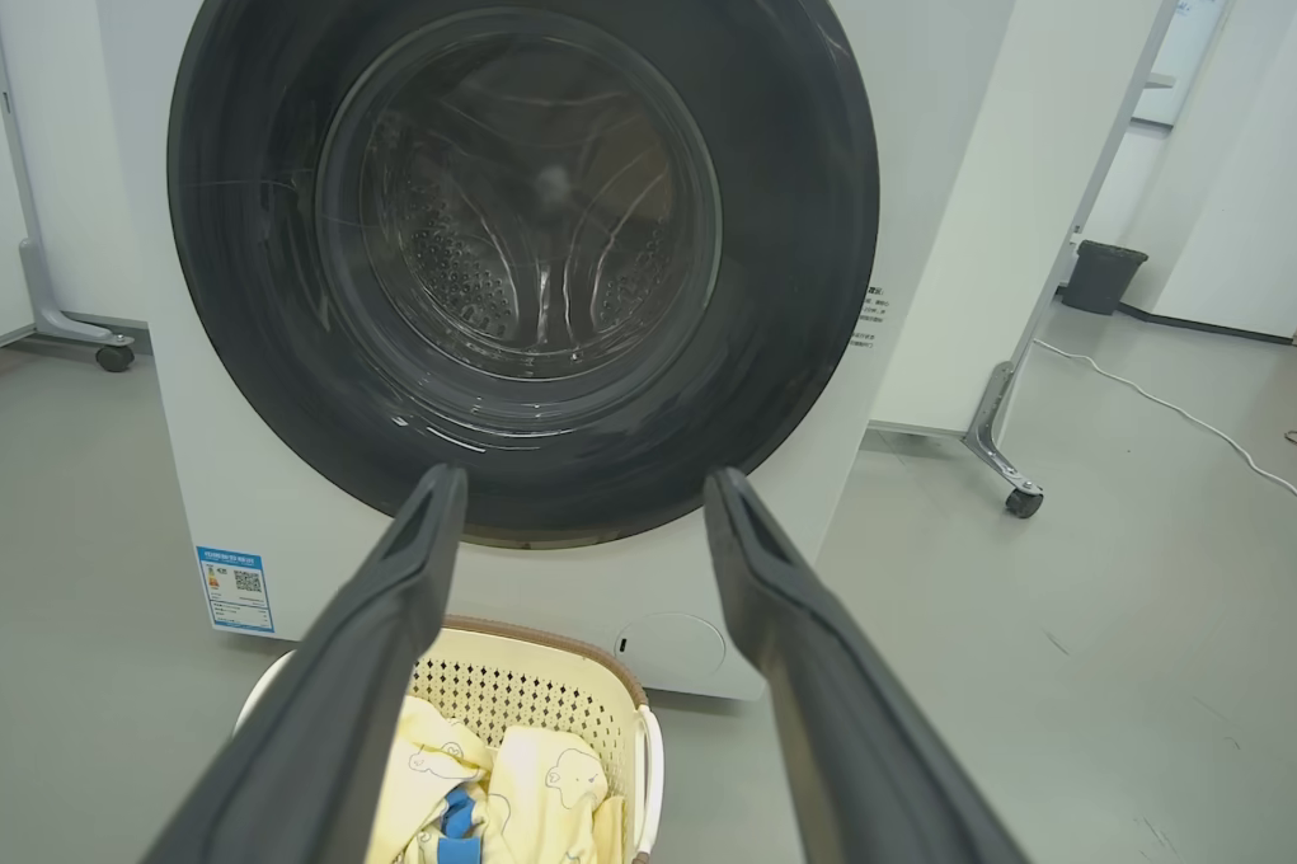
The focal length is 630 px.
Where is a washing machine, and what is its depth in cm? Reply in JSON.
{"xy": [539, 182], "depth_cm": 48.1}
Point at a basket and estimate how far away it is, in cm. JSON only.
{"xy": [506, 675], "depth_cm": 56.4}
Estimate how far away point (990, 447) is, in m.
1.214
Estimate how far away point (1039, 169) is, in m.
1.034
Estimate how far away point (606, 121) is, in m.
0.443
